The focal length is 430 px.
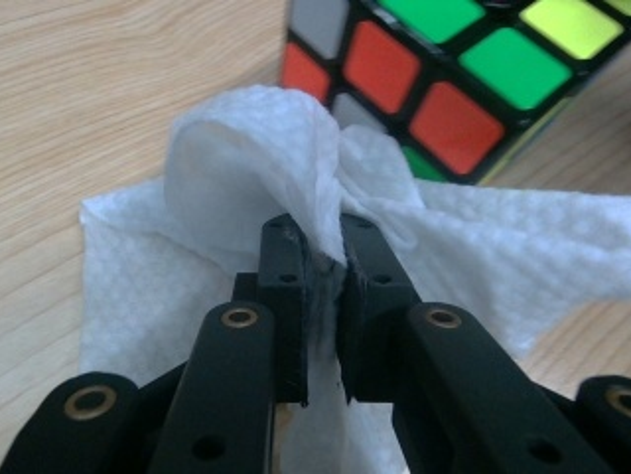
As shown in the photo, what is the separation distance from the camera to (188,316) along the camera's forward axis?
95 mm

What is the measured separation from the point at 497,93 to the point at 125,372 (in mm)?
94

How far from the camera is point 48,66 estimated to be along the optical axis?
0.129 metres

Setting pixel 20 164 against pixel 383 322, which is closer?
pixel 383 322

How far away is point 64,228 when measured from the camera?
108 millimetres

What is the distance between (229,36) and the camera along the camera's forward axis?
146 millimetres

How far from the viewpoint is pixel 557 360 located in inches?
4.55

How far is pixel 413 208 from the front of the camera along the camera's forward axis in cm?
9.5

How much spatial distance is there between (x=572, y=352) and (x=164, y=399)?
105mm

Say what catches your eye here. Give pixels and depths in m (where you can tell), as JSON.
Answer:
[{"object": "multicoloured plastic puzzle cube", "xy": [448, 78], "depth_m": 0.091}, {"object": "white wipe", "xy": [253, 178]}]

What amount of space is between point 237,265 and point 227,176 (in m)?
0.022

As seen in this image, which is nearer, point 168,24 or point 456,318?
point 456,318

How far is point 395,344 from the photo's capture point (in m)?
0.073

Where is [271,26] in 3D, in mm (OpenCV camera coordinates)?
(-16, -75, 151)

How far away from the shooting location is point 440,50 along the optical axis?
0.295 feet

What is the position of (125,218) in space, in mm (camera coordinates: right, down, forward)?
(-46, -4, 100)

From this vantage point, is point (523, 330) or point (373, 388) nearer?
point (373, 388)
